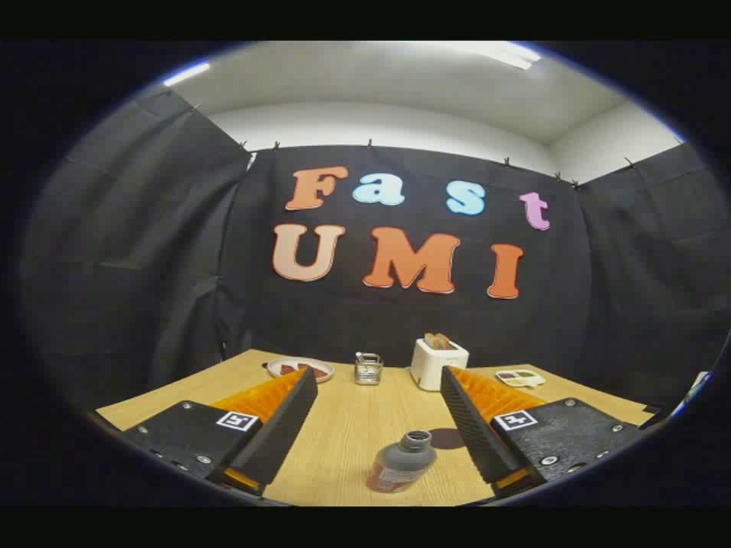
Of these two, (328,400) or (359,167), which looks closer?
(328,400)

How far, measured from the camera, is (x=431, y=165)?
1106 mm

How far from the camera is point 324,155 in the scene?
3.741ft

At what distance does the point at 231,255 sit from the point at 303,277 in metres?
0.386

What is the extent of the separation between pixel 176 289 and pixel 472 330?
126.1 centimetres

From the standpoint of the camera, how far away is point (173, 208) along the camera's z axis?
75.4 centimetres

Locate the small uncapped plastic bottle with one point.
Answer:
(403, 462)

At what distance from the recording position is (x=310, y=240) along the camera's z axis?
1050 millimetres

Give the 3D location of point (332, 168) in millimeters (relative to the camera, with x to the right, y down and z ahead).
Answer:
(-164, -592, 1114)

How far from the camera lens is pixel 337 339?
980mm

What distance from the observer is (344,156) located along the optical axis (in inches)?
44.63

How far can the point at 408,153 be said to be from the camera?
112.9 centimetres

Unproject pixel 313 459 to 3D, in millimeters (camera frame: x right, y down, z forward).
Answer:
(-91, 351, 296)

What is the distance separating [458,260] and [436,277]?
0.429 feet

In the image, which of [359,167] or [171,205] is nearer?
[171,205]

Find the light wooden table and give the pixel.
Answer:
(352,426)

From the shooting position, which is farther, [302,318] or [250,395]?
[302,318]

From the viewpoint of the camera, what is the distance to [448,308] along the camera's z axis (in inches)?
38.29

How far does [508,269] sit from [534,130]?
1.650m
